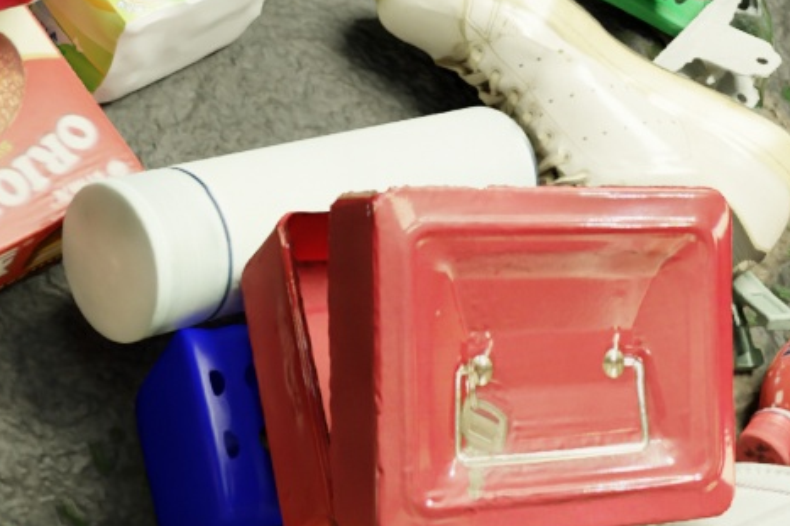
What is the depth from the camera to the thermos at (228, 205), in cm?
67.6
